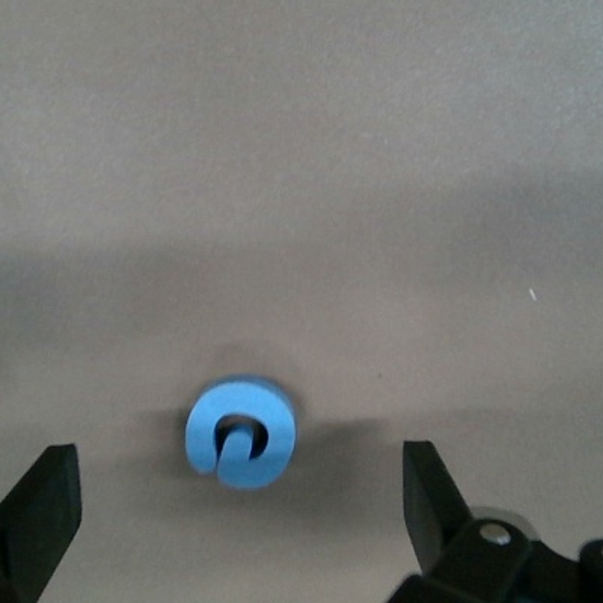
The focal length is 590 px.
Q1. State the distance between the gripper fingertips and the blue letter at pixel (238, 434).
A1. 0.2 inches

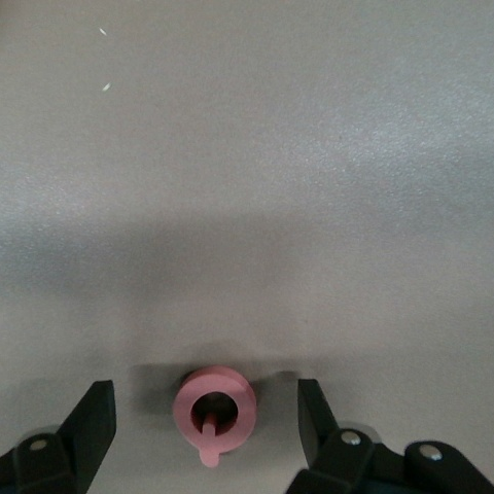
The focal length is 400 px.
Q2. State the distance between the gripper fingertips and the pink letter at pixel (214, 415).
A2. 0.4 inches

